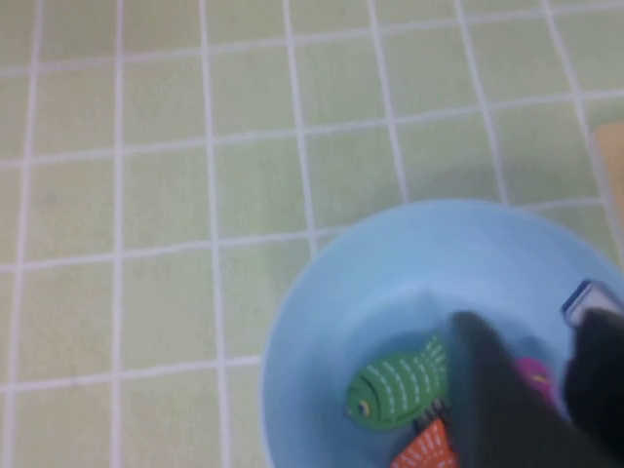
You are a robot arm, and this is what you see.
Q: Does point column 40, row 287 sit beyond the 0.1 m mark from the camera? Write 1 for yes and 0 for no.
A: 1
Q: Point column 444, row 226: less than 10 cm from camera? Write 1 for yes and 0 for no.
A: 0
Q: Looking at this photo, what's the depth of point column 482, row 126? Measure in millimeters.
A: I'd say 256 mm.
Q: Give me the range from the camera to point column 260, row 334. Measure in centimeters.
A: Its depth is about 22.5 cm.
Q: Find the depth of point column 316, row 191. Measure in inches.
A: The camera is 9.8 in from point column 316, row 191.
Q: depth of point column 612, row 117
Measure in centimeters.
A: Approximately 25.4 cm.
